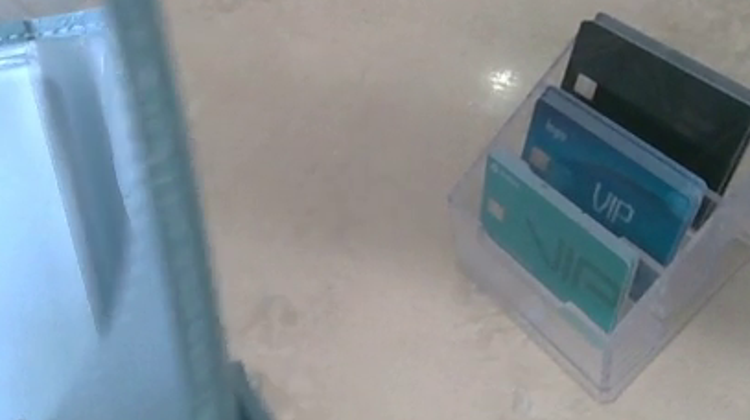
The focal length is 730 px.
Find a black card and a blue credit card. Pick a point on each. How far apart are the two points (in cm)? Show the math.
Black card: pixel (675, 113), depth ~ 28.6 cm
Blue credit card: pixel (568, 260), depth ~ 30.7 cm
Offset across the image ~ 7.0 cm
Depth offset = 30.7 - 28.6 = 2.1 cm
Straight-line distance = sqrt(offset across the image**2 + depth offset**2) = sqrt(7.0**2 + 2.1**2) = 7.3 cm
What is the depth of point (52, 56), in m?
0.105
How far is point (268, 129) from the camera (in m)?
0.480
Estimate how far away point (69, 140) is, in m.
0.106
